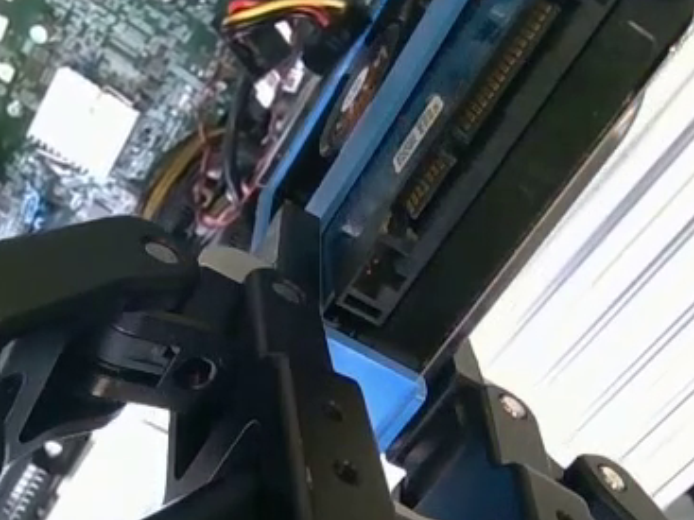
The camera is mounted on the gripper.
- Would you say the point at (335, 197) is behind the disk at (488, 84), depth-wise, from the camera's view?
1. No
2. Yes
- 2
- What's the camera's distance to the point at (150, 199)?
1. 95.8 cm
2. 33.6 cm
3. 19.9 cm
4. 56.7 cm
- 2
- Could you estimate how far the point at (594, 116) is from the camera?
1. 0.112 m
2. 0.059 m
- 1
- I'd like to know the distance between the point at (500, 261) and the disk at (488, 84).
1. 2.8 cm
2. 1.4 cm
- 1
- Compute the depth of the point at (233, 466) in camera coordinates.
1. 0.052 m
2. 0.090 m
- 2
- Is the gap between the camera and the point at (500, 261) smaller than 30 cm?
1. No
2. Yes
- 2
